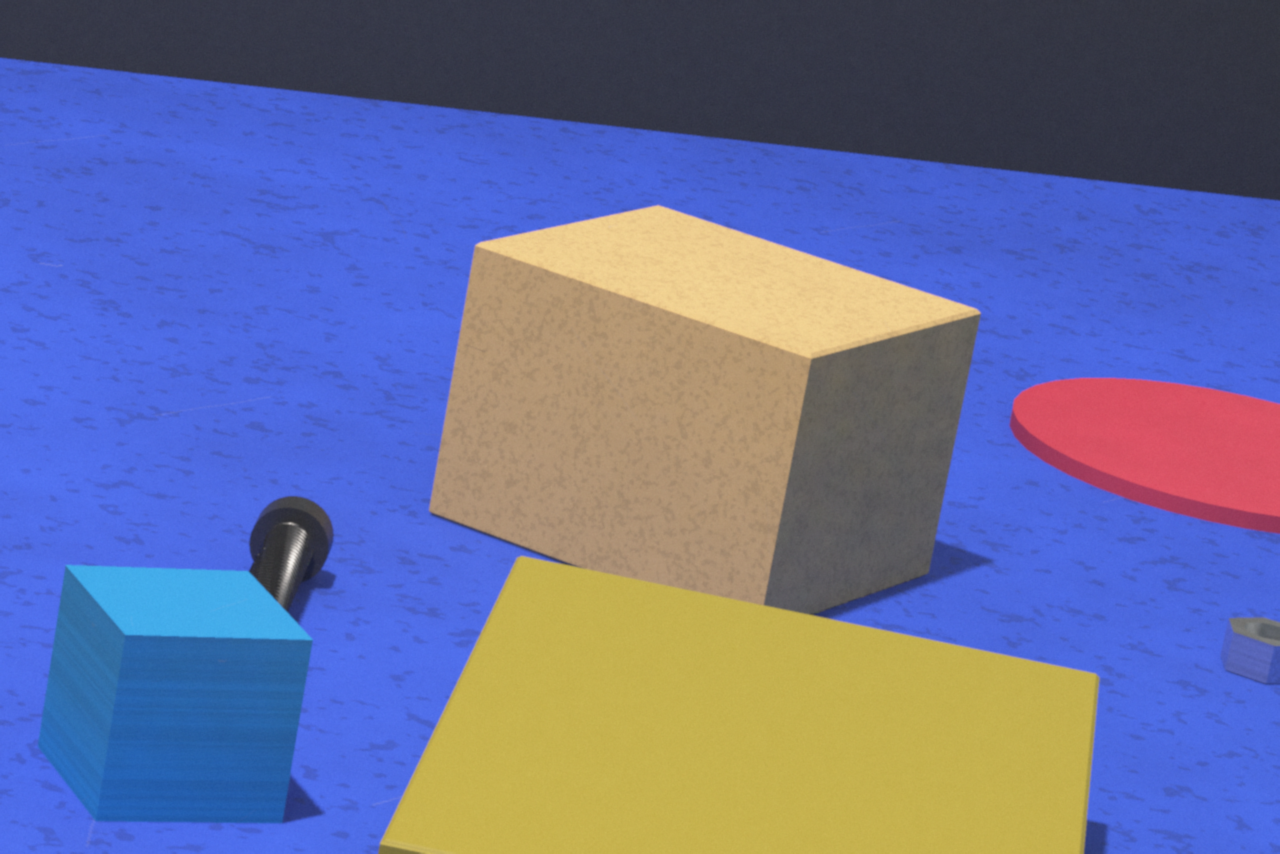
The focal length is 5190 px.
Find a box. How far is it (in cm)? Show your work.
Pixel: (702, 410)
Edge pixels: (456, 353), (951, 454)
Apparent span = sqrt((951 - 456)^2 + (454 - 353)^2) = 505 px
Real span: about 10.6 cm
Distance from the camera = focal length * real span / apparent span = 5190 * 10.6 / 505 = 108.9 cm
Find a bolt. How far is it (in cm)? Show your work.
Pixel: (289, 546)
Edge pixels: (256, 522), (318, 570)
Apparent span = sqrt((318 - 256)^2 + (570 - 522)^2) = 78 px
Real span: about 1.5 cm
Distance from the camera = focal length * real span / apparent span = 5190 * 1.5 / 78 = 99.8 cm
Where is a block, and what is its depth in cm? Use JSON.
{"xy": [174, 695], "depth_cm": 86.7}
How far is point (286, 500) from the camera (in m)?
1.007
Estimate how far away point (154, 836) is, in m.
0.868
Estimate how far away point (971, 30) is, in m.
1.456
